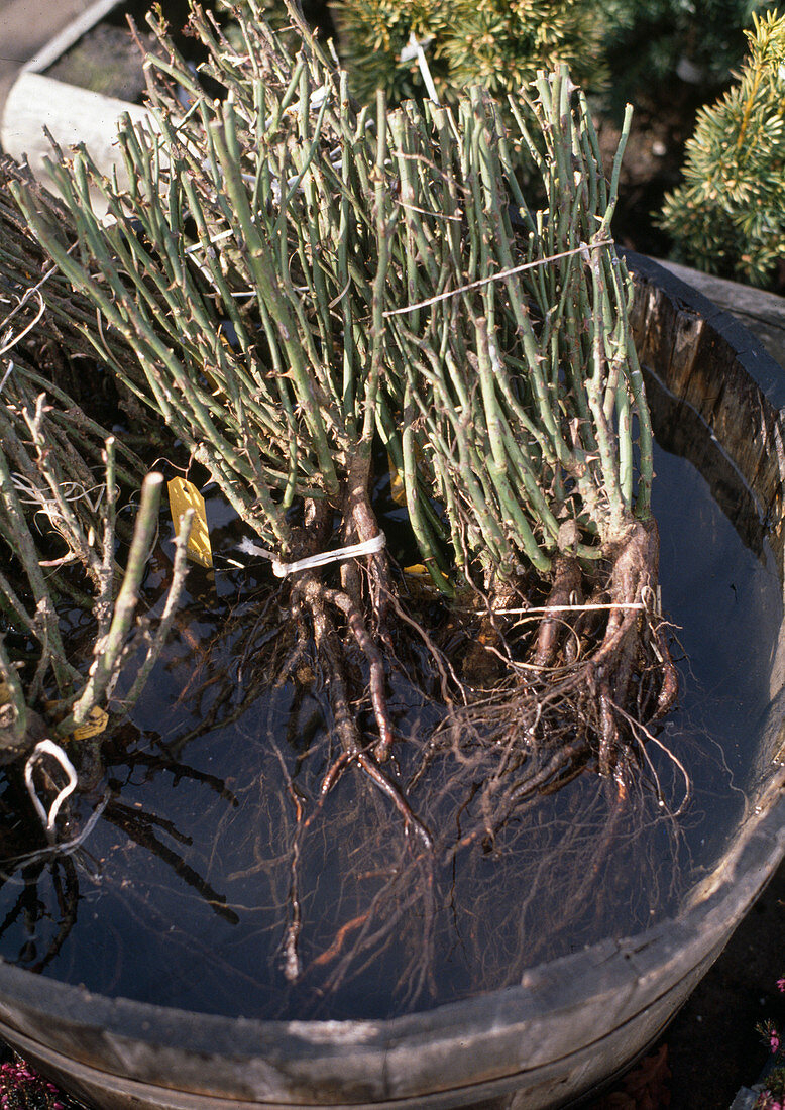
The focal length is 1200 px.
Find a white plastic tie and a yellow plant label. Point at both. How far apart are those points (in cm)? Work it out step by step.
White plastic tie: at (316, 558), depth ≈ 86.4 cm
Yellow plant label: at (200, 519), depth ≈ 90.8 cm
Difference across the image ≈ 9.5 cm
Depth difference = 90.8 - 86.4 = 4.4 cm
Straight-line distance = √(difference across the image² + depth difference²) = √(9.5² + 4.4²) = 10.5 cm
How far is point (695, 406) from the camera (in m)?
1.032
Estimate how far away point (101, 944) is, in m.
0.756
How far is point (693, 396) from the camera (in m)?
1.031
